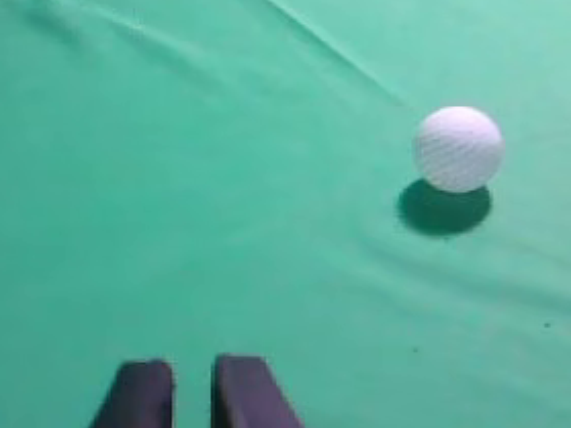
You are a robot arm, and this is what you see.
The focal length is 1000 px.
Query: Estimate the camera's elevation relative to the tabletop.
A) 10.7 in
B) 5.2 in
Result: A
